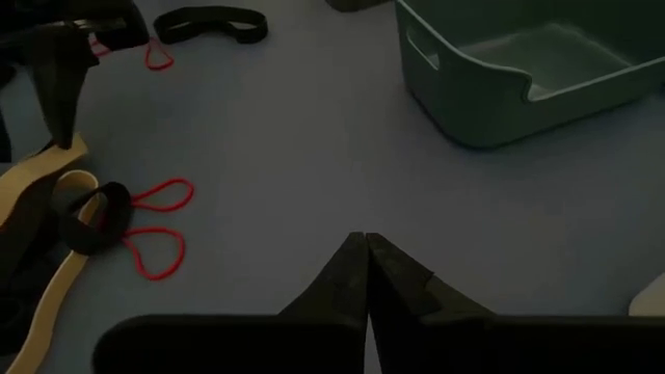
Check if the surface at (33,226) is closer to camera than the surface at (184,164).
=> Yes
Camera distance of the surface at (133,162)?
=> 27.8 centimeters
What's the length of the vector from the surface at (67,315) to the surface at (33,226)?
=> 6.4 centimeters
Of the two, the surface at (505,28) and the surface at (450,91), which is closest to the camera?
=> The surface at (450,91)
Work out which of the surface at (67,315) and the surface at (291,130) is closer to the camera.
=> The surface at (67,315)
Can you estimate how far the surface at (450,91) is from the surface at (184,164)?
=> 20.7 centimeters
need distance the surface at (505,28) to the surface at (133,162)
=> 35.5 centimeters
